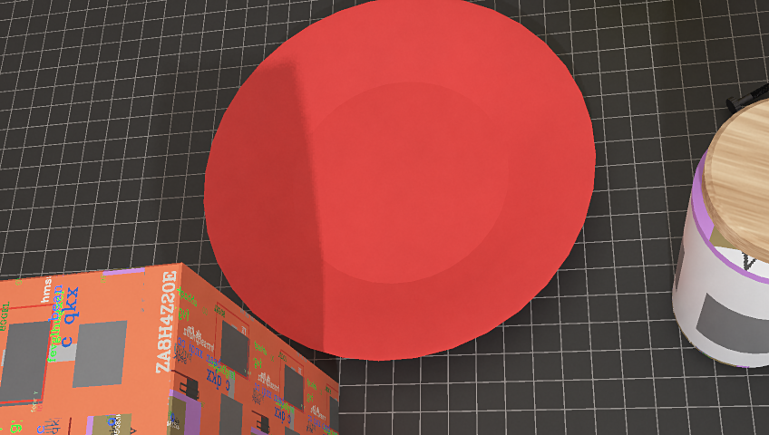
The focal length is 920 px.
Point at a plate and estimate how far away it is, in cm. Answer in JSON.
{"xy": [399, 178], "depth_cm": 49.5}
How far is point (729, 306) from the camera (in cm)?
34.9
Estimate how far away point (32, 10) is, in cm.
60.8
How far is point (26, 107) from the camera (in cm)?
57.8
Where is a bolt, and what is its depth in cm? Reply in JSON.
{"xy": [744, 100], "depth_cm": 46.5}
